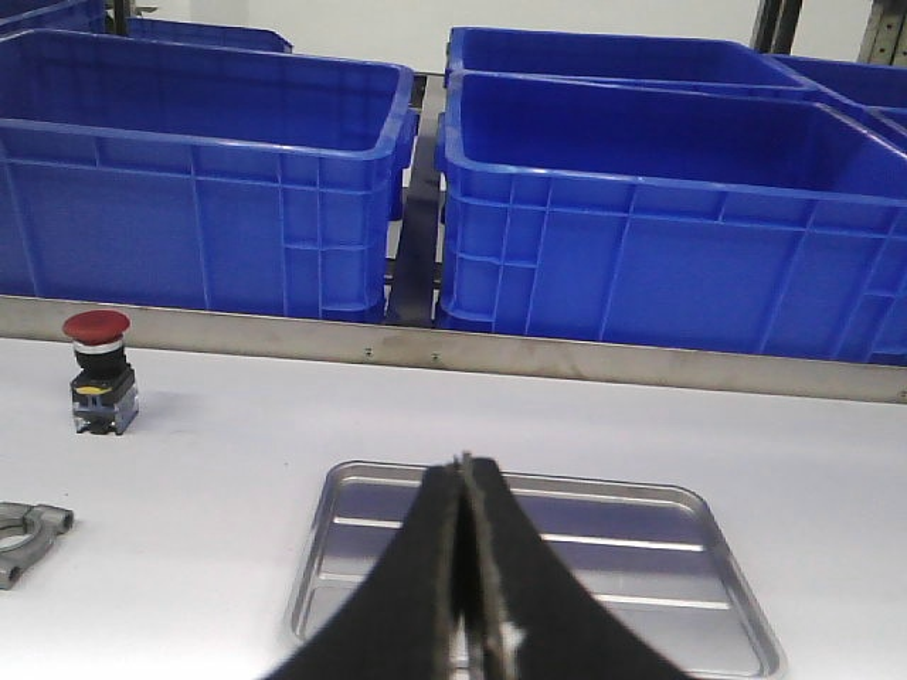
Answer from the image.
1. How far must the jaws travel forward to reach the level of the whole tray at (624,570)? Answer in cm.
About 21.8 cm.
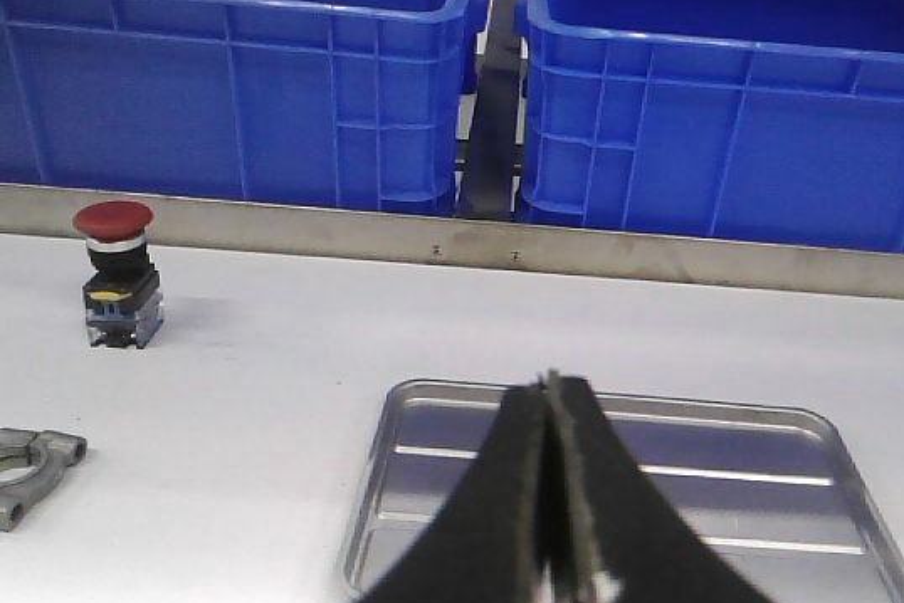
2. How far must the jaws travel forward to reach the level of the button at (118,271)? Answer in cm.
About 31.7 cm.
